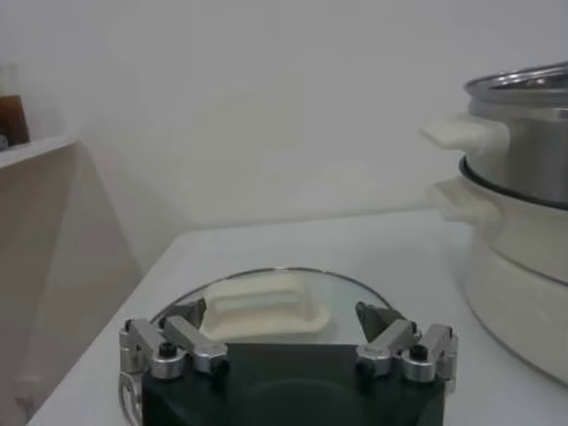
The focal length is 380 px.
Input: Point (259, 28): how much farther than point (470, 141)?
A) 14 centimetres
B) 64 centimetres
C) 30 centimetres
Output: C) 30 centimetres
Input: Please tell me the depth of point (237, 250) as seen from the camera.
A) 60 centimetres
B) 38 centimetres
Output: A) 60 centimetres
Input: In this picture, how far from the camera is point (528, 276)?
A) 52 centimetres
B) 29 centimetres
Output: B) 29 centimetres
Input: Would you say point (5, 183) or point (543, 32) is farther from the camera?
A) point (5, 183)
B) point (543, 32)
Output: A) point (5, 183)
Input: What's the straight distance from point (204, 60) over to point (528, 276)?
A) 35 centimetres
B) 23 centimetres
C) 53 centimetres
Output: C) 53 centimetres
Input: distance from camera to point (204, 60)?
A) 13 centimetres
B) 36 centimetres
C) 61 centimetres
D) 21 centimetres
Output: C) 61 centimetres
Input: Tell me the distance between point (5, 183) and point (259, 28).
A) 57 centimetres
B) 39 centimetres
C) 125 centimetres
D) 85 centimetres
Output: A) 57 centimetres
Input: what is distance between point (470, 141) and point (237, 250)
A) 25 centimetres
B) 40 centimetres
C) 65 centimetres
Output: B) 40 centimetres
